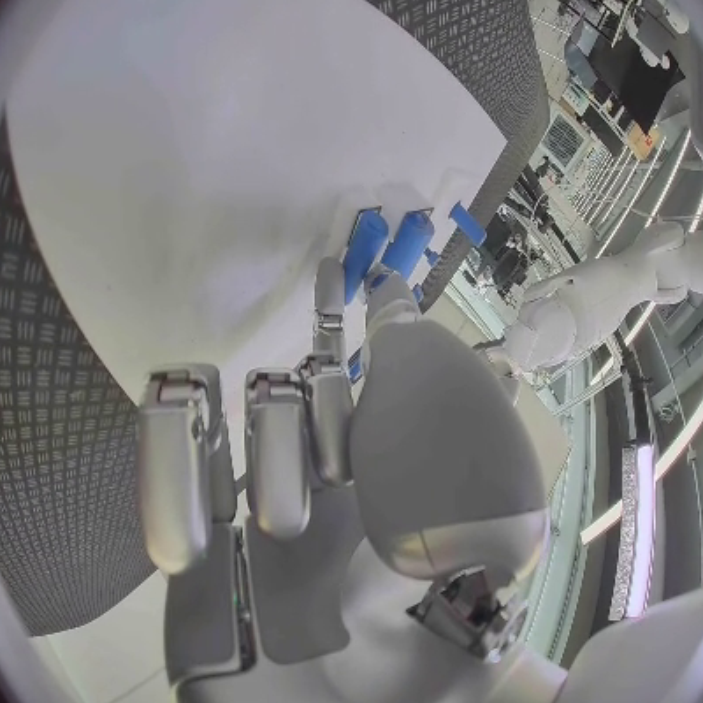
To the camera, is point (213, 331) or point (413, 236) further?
point (413, 236)

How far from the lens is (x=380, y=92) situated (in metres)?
0.074

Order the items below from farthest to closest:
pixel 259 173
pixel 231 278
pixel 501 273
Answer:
pixel 501 273, pixel 231 278, pixel 259 173

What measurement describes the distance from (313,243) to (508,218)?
170.2cm

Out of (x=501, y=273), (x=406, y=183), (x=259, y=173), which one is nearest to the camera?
(x=259, y=173)

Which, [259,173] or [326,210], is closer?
[259,173]

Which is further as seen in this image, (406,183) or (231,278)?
(406,183)

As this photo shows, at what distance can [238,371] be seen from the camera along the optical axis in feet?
0.454

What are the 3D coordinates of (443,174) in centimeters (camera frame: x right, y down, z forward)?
(7.3, -11.4, 16.0)

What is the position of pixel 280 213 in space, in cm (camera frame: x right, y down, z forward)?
(-2.9, -4.4, 8.6)

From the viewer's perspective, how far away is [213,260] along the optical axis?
7.7cm

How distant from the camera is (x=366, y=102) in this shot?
0.074 m

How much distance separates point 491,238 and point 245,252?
5.653 ft

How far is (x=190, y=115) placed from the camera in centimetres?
4.1

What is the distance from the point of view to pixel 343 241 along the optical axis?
0.428ft

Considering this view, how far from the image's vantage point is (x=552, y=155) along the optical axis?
1.401 meters

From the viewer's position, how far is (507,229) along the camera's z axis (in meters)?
1.290

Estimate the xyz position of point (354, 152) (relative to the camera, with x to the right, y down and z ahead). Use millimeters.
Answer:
(0, -70, 90)

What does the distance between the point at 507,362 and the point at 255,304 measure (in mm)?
347

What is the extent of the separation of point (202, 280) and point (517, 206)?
85.3 centimetres

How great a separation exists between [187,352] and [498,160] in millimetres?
376

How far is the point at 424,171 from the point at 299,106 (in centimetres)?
11.0

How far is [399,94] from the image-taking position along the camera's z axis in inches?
3.14
